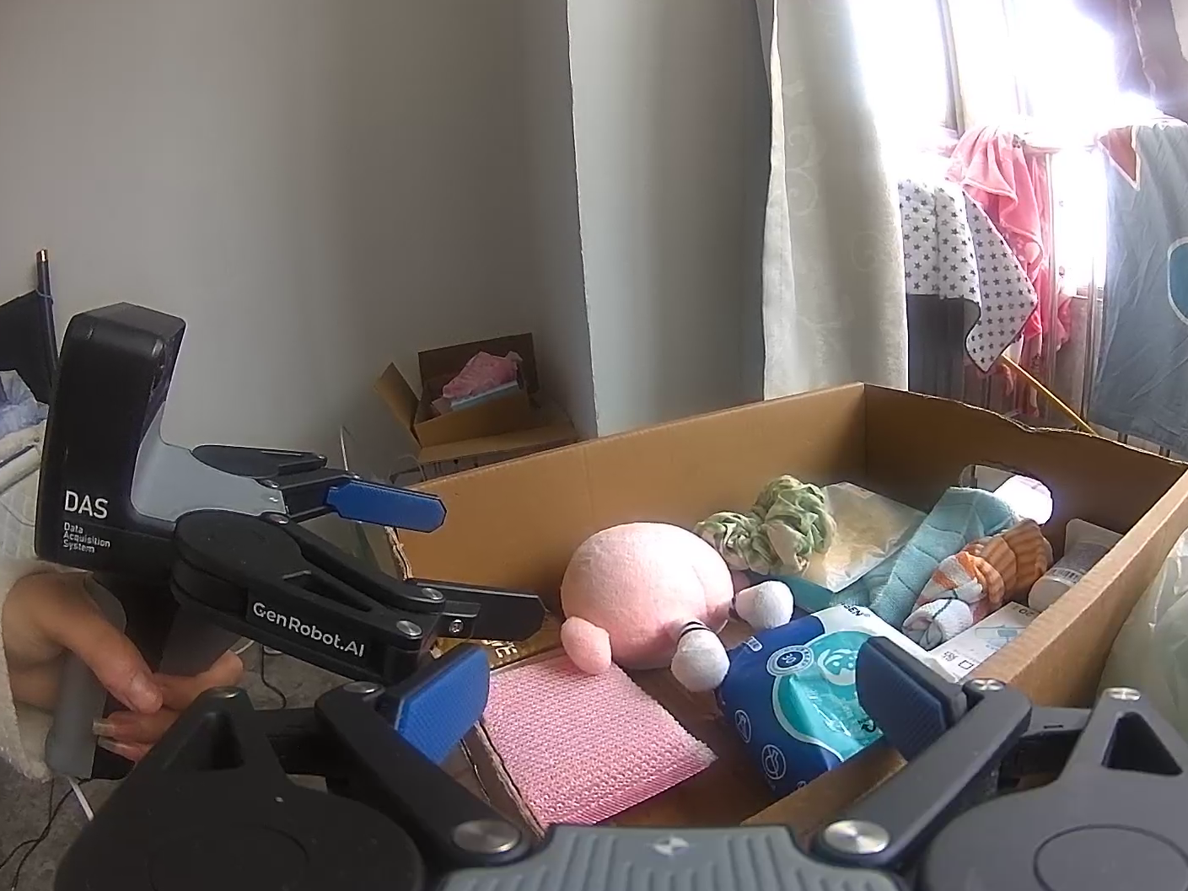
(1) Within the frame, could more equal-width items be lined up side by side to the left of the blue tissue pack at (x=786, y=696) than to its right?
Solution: yes
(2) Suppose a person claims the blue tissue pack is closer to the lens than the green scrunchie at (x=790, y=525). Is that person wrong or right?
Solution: right
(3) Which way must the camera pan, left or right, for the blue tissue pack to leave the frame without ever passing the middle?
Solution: left
